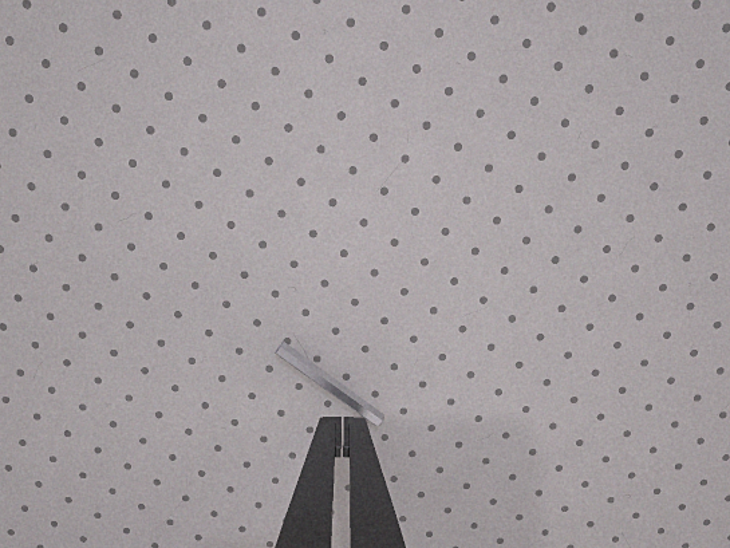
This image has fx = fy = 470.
Checking: how far is the spot at pixel <686, 437> from the spot at pixel <529, 211>, in inches?
Answer: 4.3
Give the depth of the spot at pixel <529, 211> relative to the camera. Give it in inches.
Answer: 6.5
Find the distance between the spot at pixel <686, 437> and the camera. Give it in inches.
Answer: 7.2
How far does the spot at pixel <723, 7> lie from the point of view of this shot, in inches?
Answer: 6.1
What's the depth to the spot at pixel <327, 253>, in inches?
Answer: 6.5
What depth would a depth sensor at the camera report for the spot at pixel <249, 499>, in inches?
Answer: 7.2
Determine whether the spot at pixel <531, 204> is positioned at a distance of less than 5 inches from the camera. Yes or no?
Answer: no
What is the distance between the camera and the spot at pixel <406, 319>, in inches?
Answer: 6.7
